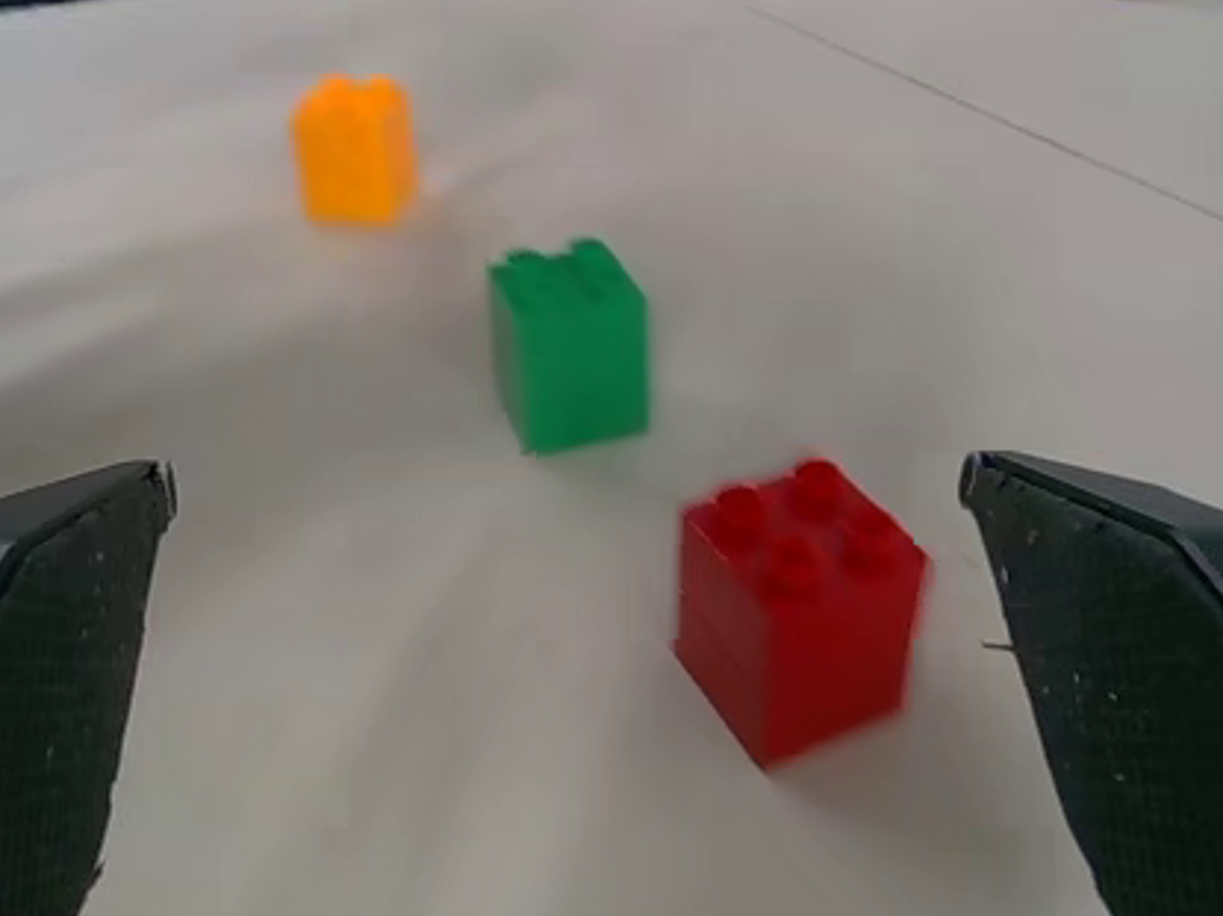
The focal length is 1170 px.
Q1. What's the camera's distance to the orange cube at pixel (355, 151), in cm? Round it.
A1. 38 cm

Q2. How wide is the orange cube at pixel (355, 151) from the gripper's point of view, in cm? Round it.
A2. 4 cm

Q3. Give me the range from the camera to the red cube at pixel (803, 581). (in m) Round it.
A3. 0.18 m

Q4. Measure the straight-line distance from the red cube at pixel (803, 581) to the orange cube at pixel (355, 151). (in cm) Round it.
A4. 24 cm

